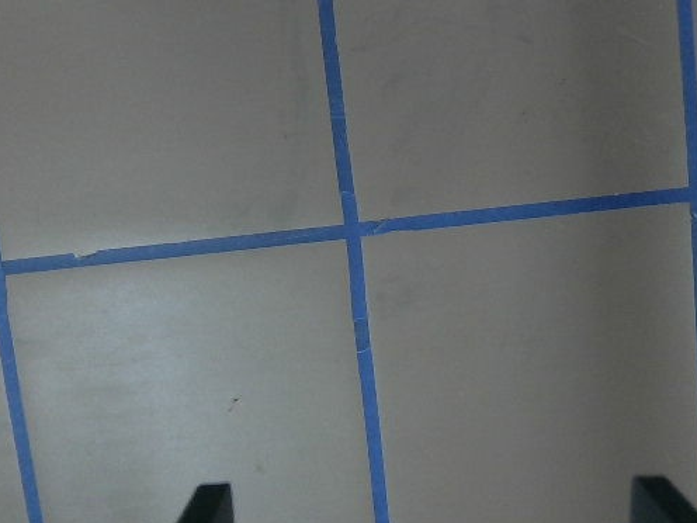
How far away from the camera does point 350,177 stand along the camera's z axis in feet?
1.446

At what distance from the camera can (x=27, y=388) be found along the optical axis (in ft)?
1.525

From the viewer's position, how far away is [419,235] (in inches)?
17.46

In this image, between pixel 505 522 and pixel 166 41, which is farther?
pixel 505 522

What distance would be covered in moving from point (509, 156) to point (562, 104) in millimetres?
49

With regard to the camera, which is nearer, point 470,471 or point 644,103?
point 644,103

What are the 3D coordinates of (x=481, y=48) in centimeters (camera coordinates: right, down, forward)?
(8.8, -14.1, 42.8)

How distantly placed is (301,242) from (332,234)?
22 millimetres

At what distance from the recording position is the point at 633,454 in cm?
45.5

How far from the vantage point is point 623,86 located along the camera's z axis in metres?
0.428

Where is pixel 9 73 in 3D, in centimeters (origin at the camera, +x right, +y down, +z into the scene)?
(-22.4, -12.4, 44.2)

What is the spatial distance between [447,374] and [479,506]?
0.326 ft

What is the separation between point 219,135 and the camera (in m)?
0.441

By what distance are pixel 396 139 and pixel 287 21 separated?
0.105m

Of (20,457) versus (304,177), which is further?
(20,457)

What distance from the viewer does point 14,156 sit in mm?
447

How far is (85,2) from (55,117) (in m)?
0.078

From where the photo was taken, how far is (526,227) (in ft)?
1.445

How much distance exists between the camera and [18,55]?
440 millimetres

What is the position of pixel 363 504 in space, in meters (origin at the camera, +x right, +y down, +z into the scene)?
(0.011, 0.172, 0.466)

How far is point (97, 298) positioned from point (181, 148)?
11.8cm
